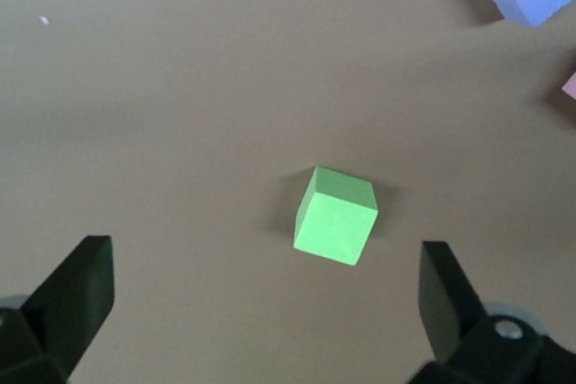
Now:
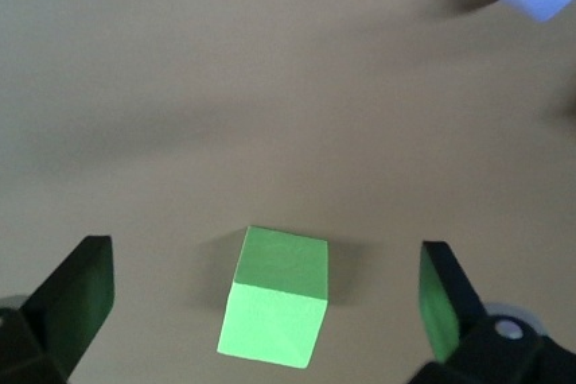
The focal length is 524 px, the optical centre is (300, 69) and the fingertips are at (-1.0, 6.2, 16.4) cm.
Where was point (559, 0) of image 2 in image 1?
[545, 14]
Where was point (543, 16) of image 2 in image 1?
[535, 23]
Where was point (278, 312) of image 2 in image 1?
[342, 217]
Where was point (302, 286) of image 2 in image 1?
[359, 200]
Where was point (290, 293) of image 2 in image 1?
[352, 203]
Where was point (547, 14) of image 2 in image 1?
[537, 21]
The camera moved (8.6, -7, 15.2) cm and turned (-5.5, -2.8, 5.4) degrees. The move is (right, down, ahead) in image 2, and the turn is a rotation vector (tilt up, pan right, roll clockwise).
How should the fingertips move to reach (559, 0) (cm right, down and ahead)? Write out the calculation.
Match in image 1: (545, 14)
Lens distortion: small
Corrected for the turn = (545, 14) rotated by (5.5, 2.8, -5.4) degrees = (573, -65)
Parallax in y = -65 - 0 = -65 px
Pixels from centre = -65 - 69 = -134 px
Depth = (focal length * move down - pixels from centre * move ahead) / parallax = (524 * (-7) - (-134) * 15.2) / (-65) = (-3668 - (-2036.8)) / (-65) = -1631.2 / (-65) = 25.1 cm
Right of the camera = (x - centre x) * depth / focal length = (559 - 300) * 25.1 / 524 = 12.4 cm
Down from the camera = (y - centre y) * depth / focal length = (0 - 69) * 25.1 / 524 = -3.3 cm
From the fingertips = (right, down, depth) - fingertips = (12.4, -3.3, 25.1) - (-1.0, 6.2, 16.4) = (13.4, -9.5, 8.7) cm
Between the fingers? no
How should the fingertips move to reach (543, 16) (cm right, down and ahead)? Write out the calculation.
Match in image 1: (535, 23)
Lens distortion: small
Corrected for the turn = (535, 23) rotated by (5.5, 2.8, -5.4) degrees = (562, -54)
Parallax in y = -54 - 16 = -70 px
Pixels from centre = -54 - 69 = -123 px
Depth = (focal length * move down - pixels from centre * move ahead) / parallax = (524 * (-7) - (-123) * 15.2) / (-70) = (-3668 - (-1869.6)) / (-70) = -1798.4 / (-70) = 25.7 cm
Right of the camera = (x - centre x) * depth / focal length = (543 - 300) * 25.7 / 524 = 11.9 cm
Down from the camera = (y - centre y) * depth / focal length = (16 - 69) * 25.7 / 524 = -2.6 cm
From the fingertips = (right, down, depth) - fingertips = (11.9, -2.6, 25.7) - (-1.0, 6.2, 16.4) = (12.9, -8.8, 9.3) cm
Between the fingers? no
